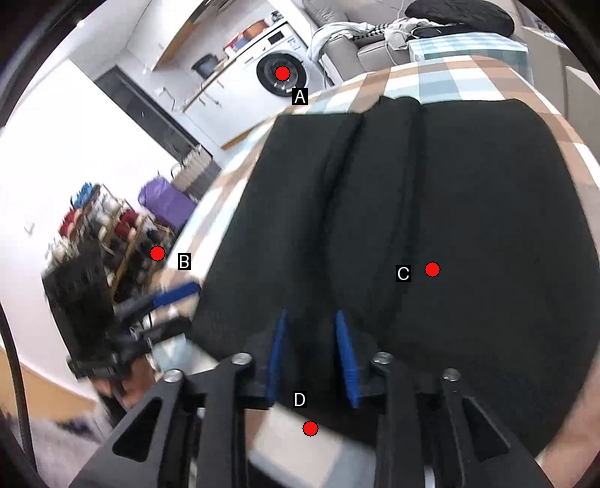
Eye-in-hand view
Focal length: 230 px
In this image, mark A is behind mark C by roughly 5 feet.
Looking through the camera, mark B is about 5 feet away.
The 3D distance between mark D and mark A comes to 8 feet.
